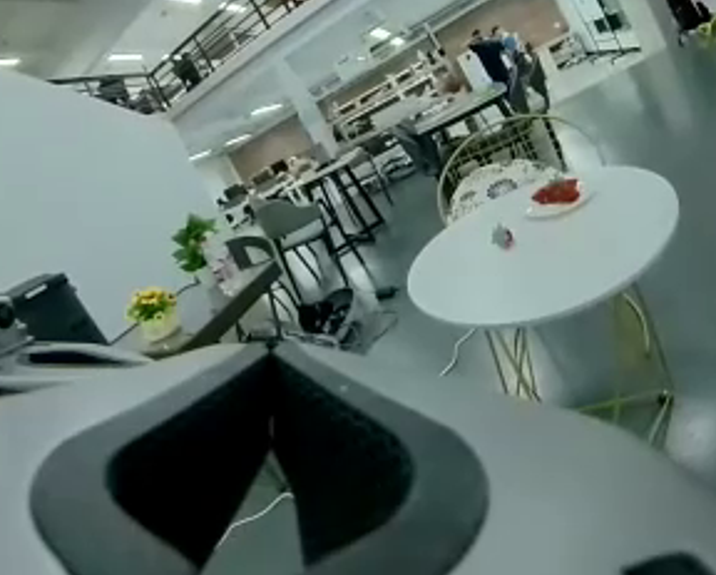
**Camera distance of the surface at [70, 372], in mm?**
Estimated at 174mm.

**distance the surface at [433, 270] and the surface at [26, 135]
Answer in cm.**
My estimate is 323.7cm.

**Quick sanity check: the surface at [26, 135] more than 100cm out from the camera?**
Yes

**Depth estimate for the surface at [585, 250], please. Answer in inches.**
Somewhere near 22.2in.

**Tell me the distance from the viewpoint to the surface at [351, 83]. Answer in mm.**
That's 4854mm.

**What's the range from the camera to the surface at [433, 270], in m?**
Roughly 0.776m.

